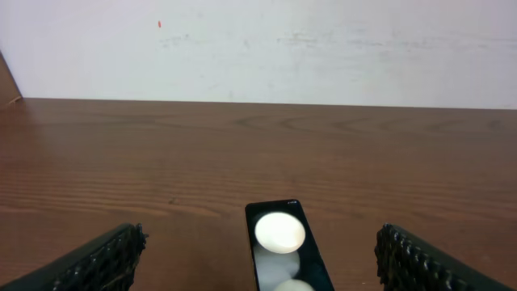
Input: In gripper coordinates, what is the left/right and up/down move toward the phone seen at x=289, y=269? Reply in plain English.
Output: The sideways and vertical offset from the gripper's axis to the phone seen at x=289, y=269 is 2.9 cm right and 14.9 cm down.
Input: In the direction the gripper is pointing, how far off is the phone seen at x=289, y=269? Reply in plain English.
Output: Moving straight along its axis, the tool tip reaches the level of the phone seen at x=289, y=269 after 10.6 cm.
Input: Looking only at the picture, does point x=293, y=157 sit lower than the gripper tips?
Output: No.
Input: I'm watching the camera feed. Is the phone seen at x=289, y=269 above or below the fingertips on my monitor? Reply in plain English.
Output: In the photo, the phone seen at x=289, y=269 is below the fingertips.
